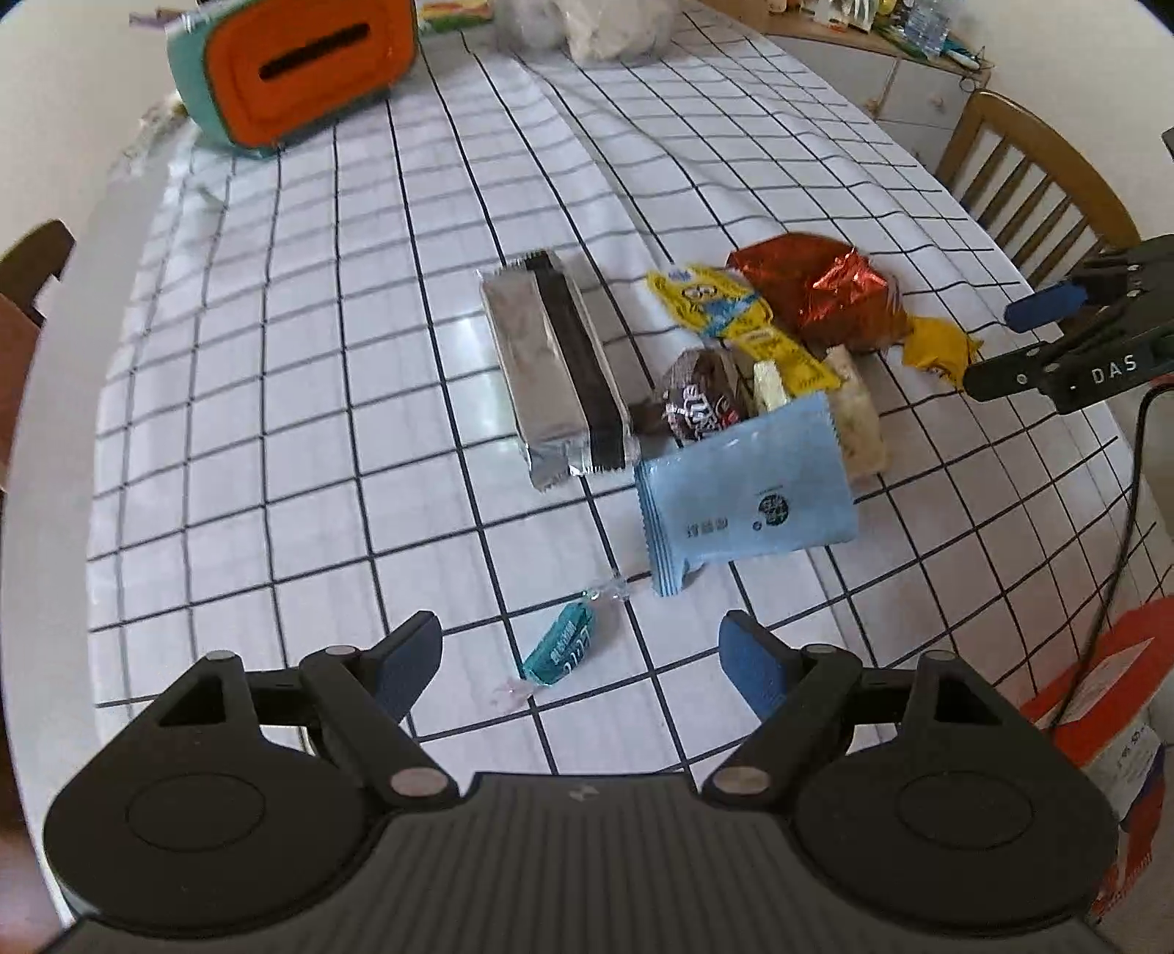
<question>On screen, must the blue packet move down or up to reach the red bag near x=822, y=290?
1. down 2. up</question>
<answer>2.</answer>
<question>If the silver bar were picked up and set down at the red bag near x=822, y=290, which way would it have moved across the image: left or right?
1. left 2. right</question>
<answer>2.</answer>
<question>Quick one: in the image, is the blue packet right of the silver bar or left of it?
1. left 2. right</question>
<answer>2.</answer>
<question>Looking at this image, is the teal candy placed to the right or the left of the red bag near x=822, y=290?
1. right 2. left</question>
<answer>2.</answer>
<question>If someone slid the teal candy over to the silver bar, would it travel up or down in the frame?
1. up 2. down</question>
<answer>1.</answer>
